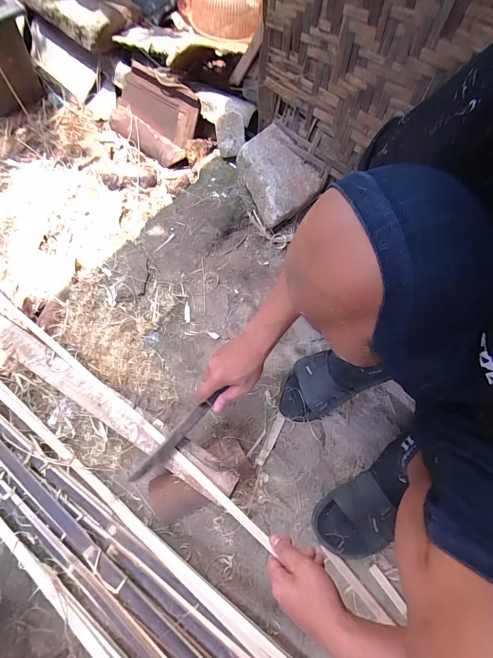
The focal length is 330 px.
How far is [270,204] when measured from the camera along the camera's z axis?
77.2 cm

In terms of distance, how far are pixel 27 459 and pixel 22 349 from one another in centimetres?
22.0

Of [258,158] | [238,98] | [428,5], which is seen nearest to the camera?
[428,5]

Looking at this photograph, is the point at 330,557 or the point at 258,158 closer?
the point at 330,557

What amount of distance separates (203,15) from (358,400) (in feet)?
3.805

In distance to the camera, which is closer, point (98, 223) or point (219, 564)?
point (219, 564)

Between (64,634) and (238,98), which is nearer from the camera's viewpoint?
(64,634)

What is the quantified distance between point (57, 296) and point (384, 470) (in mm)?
759

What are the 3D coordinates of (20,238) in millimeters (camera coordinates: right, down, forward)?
(-579, -233, 839)

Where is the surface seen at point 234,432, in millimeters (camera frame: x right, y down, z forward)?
(-25, 203, 643)

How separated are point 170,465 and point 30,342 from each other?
0.406 m

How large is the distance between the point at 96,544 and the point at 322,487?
40.5 cm

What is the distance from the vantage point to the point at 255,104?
86.2cm

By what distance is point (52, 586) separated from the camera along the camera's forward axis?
21.54 inches

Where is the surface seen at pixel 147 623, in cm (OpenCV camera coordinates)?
(-15.5, 46.5, 51.5)

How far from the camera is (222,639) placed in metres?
0.509

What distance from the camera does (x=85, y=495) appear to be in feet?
1.935

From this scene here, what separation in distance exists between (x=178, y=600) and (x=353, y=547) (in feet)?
0.968

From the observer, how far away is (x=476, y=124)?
0.665ft

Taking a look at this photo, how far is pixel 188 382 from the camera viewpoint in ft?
2.236

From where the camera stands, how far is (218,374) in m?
0.521

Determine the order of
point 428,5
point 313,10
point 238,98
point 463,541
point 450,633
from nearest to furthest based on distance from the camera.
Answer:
point 450,633
point 463,541
point 428,5
point 313,10
point 238,98

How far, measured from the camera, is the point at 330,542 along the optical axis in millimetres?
543
